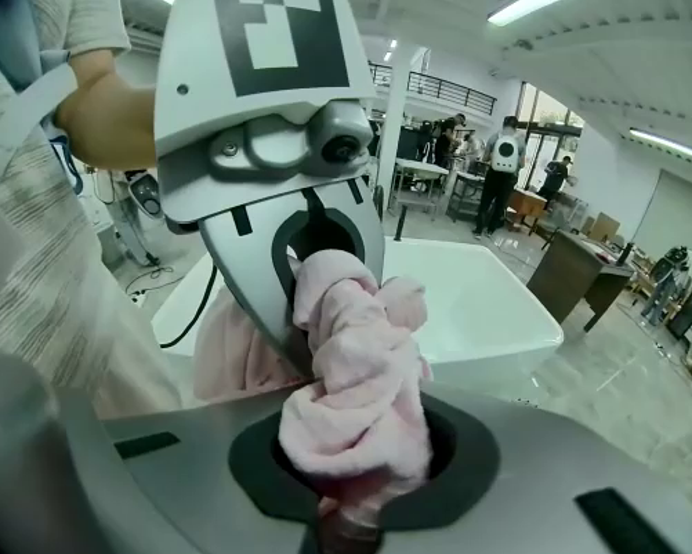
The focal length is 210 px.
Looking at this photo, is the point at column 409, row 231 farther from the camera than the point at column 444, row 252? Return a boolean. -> true
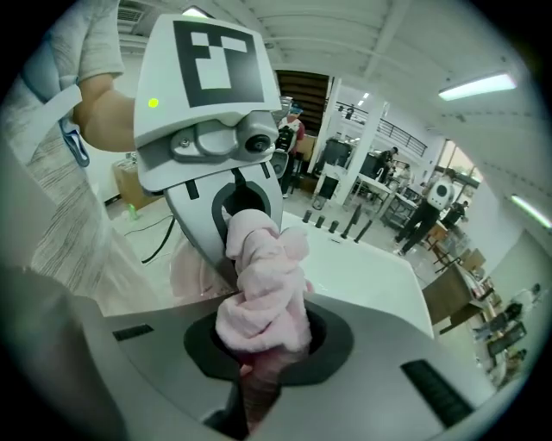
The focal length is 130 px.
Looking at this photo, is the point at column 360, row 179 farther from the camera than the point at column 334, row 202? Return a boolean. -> false
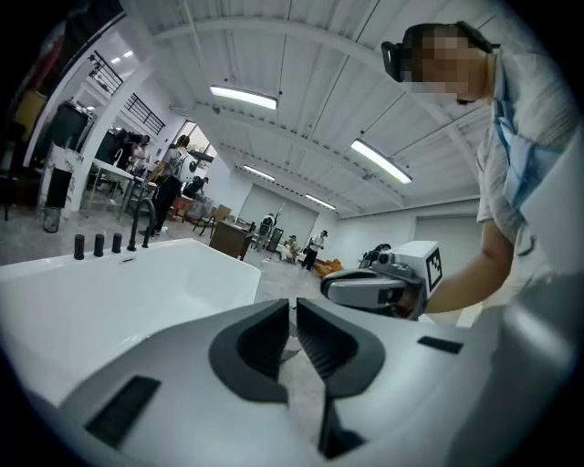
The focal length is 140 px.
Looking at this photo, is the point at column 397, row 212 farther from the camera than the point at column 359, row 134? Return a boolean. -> true
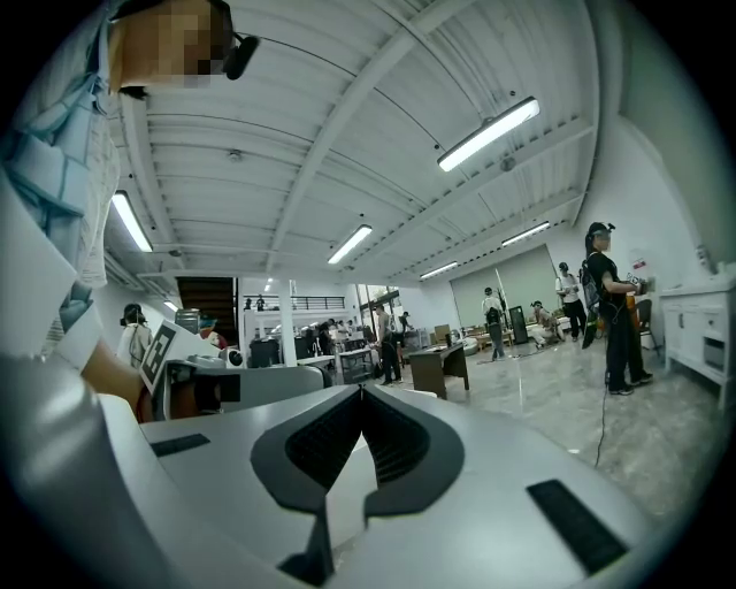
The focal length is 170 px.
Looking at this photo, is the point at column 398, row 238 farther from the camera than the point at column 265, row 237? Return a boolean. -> true
